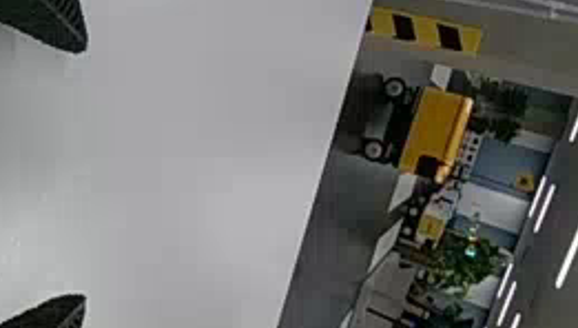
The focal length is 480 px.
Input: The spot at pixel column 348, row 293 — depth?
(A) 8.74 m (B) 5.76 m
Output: (B) 5.76 m
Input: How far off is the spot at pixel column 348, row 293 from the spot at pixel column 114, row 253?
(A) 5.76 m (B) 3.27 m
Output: (A) 5.76 m
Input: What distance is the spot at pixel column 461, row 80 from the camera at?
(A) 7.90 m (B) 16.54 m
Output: (A) 7.90 m
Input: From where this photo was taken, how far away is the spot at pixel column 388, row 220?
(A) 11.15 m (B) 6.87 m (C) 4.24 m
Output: (B) 6.87 m
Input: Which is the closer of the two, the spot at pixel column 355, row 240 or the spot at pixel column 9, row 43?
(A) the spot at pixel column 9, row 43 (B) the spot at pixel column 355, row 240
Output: (A) the spot at pixel column 9, row 43
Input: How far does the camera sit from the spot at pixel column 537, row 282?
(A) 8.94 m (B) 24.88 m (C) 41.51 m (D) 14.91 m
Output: (A) 8.94 m
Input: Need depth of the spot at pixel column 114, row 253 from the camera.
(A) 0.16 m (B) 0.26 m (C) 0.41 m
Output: (B) 0.26 m
